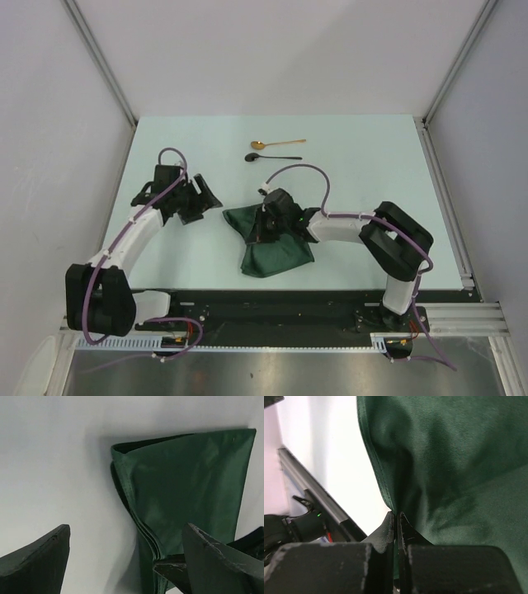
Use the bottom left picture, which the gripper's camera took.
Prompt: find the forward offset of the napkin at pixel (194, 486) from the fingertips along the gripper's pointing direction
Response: 13.3 centimeters

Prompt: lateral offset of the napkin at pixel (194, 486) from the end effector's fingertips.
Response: 9.4 centimeters right

